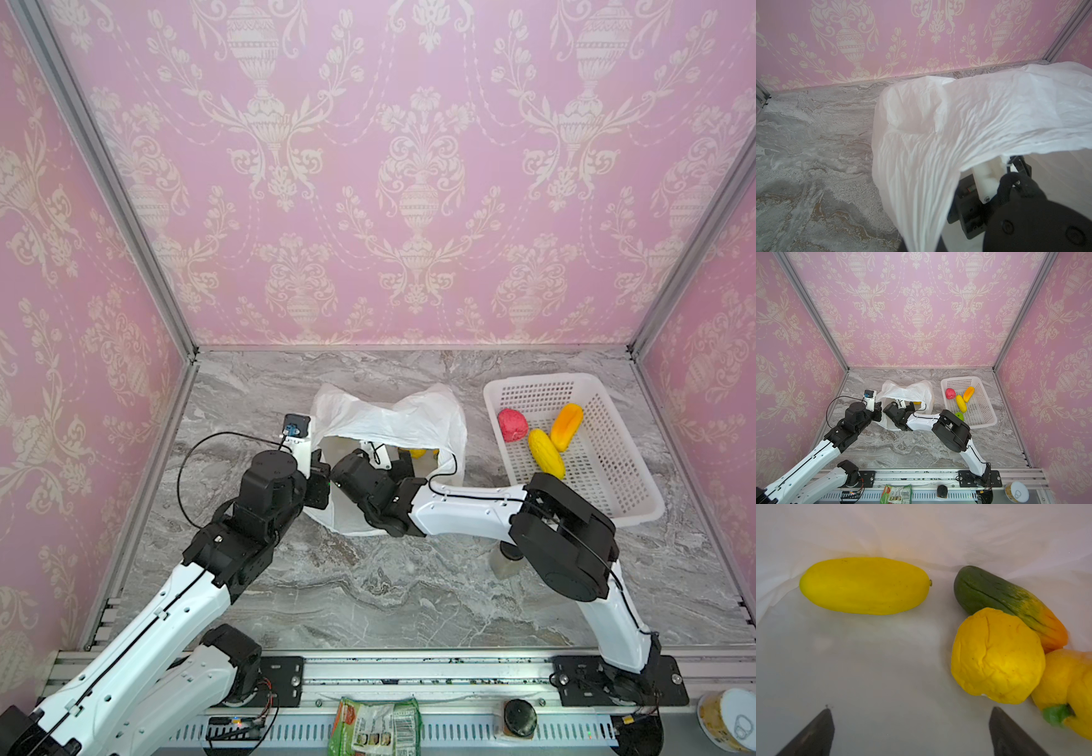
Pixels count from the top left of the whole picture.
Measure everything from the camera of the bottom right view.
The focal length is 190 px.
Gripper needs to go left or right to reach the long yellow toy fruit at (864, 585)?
left
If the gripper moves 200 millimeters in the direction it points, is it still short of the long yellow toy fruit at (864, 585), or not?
no
